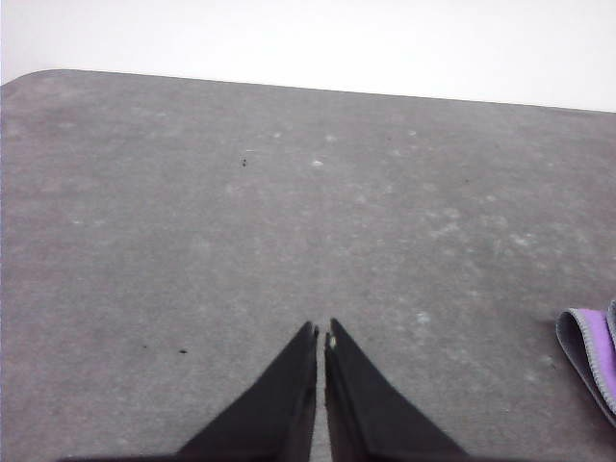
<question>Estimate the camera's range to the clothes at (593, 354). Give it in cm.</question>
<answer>25.2 centimetres</answer>
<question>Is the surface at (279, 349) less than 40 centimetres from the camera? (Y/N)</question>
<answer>Y</answer>
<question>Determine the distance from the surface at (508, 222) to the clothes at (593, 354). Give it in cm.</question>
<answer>17.4 centimetres</answer>
